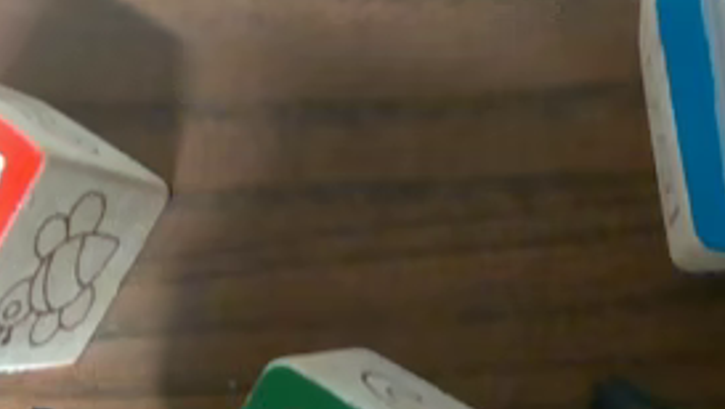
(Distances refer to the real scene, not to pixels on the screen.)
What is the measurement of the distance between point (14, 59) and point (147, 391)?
5.7 cm

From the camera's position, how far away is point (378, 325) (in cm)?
11.1

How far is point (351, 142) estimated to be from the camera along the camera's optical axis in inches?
4.53

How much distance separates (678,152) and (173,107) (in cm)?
7.3

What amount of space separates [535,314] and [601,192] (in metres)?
0.017

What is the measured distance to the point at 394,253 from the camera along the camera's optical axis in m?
0.112

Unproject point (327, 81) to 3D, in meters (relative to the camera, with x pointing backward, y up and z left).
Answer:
(-0.117, 0.017, 0.005)

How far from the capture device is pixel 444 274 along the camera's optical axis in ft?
0.359

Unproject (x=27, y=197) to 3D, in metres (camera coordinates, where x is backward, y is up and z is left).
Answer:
(-0.094, 0.001, 0.037)

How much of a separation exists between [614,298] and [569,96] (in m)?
0.025

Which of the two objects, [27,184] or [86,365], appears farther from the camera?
[86,365]

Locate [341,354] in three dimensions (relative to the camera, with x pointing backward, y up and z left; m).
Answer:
(-0.103, -0.018, 0.003)

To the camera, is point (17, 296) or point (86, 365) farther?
point (86, 365)

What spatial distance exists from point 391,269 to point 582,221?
2.4cm

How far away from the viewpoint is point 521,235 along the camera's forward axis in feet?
0.353

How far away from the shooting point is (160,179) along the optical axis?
122mm

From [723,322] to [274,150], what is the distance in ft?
0.194

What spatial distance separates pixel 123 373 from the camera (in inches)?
4.71

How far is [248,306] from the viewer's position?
0.380ft

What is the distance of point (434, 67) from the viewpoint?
0.113m
